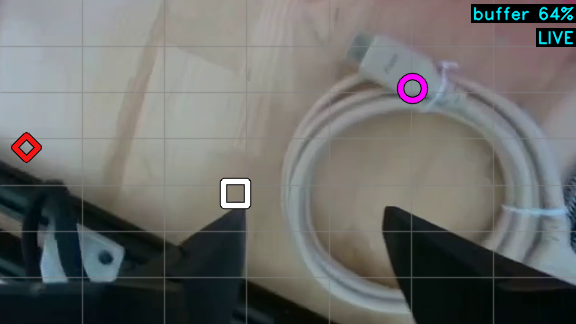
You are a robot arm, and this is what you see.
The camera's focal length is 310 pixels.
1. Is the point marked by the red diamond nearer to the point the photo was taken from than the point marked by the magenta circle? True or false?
false
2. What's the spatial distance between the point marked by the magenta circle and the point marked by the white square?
11.5 centimetres
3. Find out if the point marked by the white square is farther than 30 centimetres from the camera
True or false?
false
